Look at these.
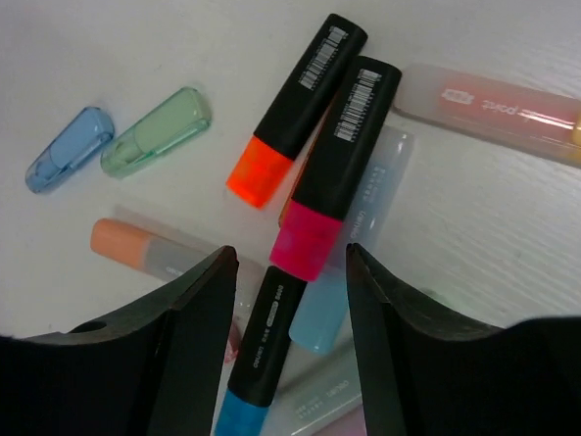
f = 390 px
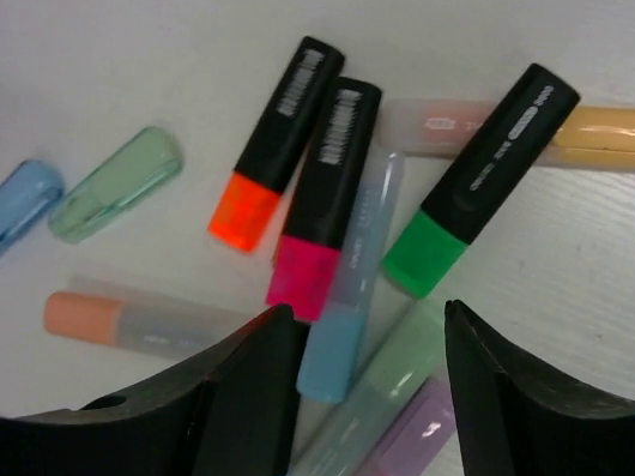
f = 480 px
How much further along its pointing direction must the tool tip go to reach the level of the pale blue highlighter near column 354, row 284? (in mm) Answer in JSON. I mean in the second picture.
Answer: {"answer_mm": 43}
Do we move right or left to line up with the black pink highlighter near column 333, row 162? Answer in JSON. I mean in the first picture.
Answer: {"answer": "right"}
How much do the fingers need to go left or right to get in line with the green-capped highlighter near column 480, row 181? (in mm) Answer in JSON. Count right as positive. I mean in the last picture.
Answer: {"right_mm": 43}
